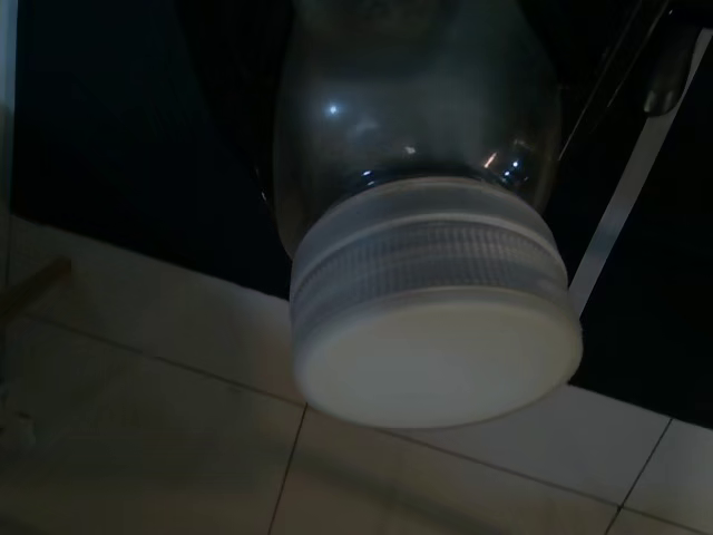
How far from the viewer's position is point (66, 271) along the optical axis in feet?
2.81

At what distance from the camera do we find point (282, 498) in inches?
34.95

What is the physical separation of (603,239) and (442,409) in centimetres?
88.8

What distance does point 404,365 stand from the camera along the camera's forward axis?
0.207 feet

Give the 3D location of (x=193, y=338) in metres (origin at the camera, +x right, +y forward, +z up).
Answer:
(-0.316, 0.871, -0.143)

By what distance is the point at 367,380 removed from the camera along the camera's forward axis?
2.54 inches

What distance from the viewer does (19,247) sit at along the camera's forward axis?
2.793 feet

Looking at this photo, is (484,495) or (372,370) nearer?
(372,370)

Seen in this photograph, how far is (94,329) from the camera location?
0.86m

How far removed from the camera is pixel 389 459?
34.50 inches

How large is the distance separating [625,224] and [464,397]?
2.878 feet

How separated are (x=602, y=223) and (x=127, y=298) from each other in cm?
90.1

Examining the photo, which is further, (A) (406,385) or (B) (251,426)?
(B) (251,426)

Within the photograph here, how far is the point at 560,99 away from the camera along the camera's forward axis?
2.70 inches

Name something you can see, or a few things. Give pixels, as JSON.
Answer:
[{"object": "clear jar", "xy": [429, 279]}]

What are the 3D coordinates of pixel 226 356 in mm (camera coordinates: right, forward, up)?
(-251, 872, -178)
